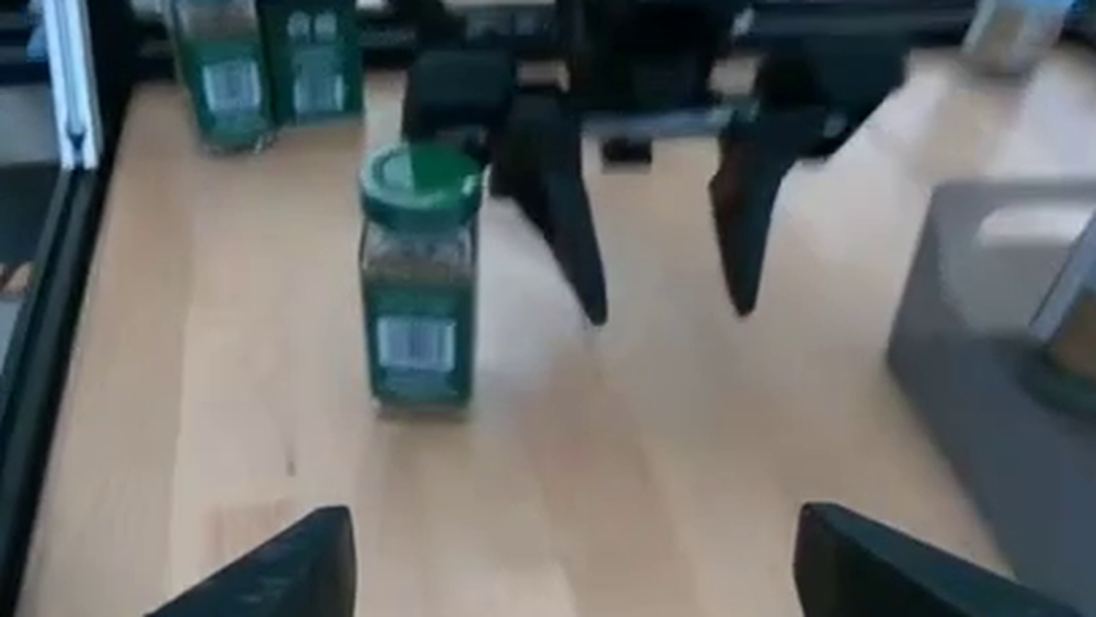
Test: the green-lidded jar seen at x=421, y=181 width greater than 0.7 in?
=> Yes.
Can you estimate how long the green-lidded jar seen at x=421, y=181 is?
=> Somewhere around 4.1 in.
